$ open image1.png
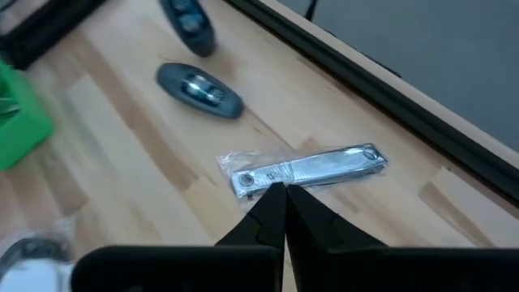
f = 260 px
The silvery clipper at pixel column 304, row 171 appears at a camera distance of 27.9 centimetres.
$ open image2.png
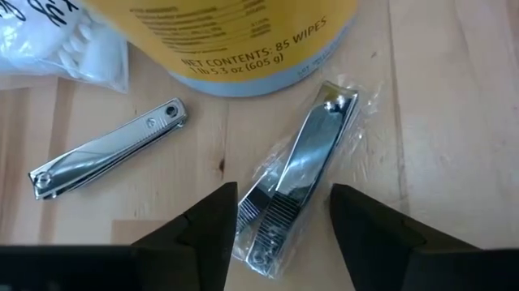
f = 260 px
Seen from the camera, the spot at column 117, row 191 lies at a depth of 11.4 centimetres.
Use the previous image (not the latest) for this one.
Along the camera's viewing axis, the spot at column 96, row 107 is 38.0 centimetres out.
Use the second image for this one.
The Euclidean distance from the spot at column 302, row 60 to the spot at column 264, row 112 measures 2.5 centimetres.
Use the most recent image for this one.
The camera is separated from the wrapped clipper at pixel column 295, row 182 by 9.9 centimetres.
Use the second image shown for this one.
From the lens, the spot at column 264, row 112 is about 10.5 centimetres away.
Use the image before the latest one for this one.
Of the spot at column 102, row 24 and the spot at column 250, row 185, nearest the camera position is the spot at column 250, row 185.
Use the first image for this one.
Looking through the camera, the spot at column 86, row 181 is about 34.1 centimetres away.
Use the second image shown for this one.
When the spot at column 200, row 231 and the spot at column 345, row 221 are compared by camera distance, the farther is the spot at column 345, row 221.
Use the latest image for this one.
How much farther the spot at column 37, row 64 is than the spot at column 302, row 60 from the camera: 2.2 centimetres.
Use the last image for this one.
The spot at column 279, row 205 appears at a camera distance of 9.9 centimetres.
